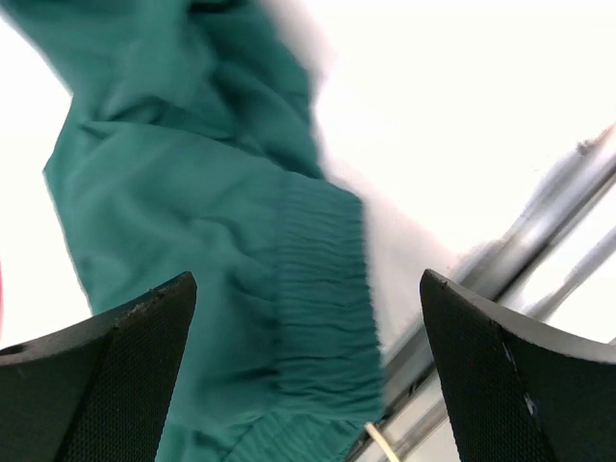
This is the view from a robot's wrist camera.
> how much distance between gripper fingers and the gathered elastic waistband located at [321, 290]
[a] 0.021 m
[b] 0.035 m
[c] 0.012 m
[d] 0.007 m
b
